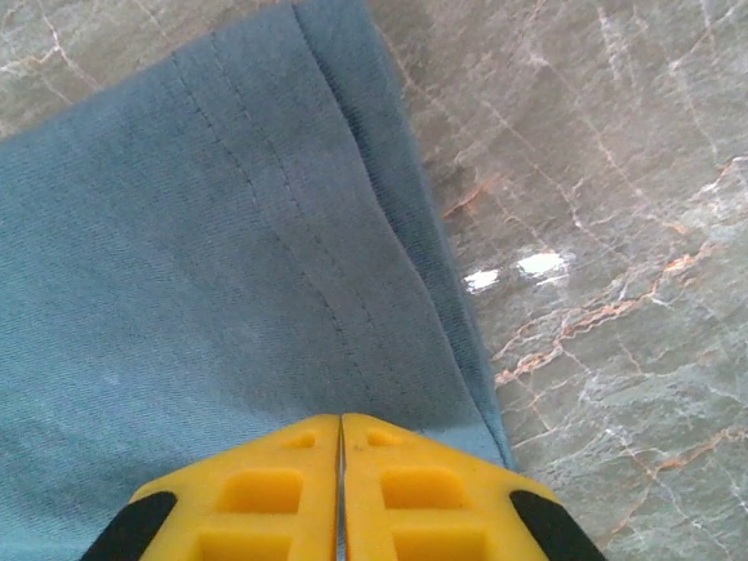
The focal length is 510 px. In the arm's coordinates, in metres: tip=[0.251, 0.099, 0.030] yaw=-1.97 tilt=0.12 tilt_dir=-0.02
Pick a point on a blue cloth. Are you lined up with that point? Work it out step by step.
Blue cloth: pixel (199, 263)
Spot straight below the gripper: (344, 401)
Gap right in the image ≈ -0.027 m
Gap up in the image ≈ 0.031 m
Image right, in the arm's axes = (cos(yaw), sin(yaw)) = (cos(-1.97), sin(-1.97)) = (-0.389, -0.921)
Image up, in the arm's axes = (-sin(yaw), cos(yaw)) = (0.921, -0.389)
Move = gap right × image right + gap up × image up = -0.027 × (-0.389, -0.921) + 0.031 × (0.921, -0.389) = (0.039, 0.013) m
Goal = tip + move = (0.251, 0.099) + (0.039, 0.013) = (0.290, 0.112) m
Length of the move = √(0.039² + 0.013²) = 0.041 m
Lined up (within 0.02 m)? 0.041 ≥ 0.02, so no
